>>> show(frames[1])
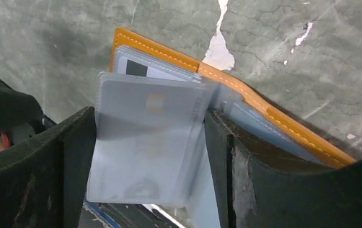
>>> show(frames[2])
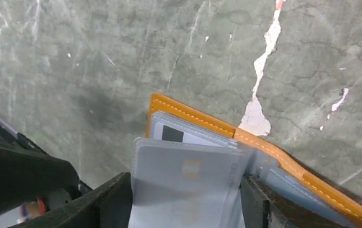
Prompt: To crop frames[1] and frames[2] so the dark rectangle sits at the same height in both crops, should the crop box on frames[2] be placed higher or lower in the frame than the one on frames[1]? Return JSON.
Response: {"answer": "lower"}

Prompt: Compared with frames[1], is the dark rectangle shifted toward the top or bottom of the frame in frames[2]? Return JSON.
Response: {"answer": "bottom"}

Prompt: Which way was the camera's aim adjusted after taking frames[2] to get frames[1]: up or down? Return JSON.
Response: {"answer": "down"}

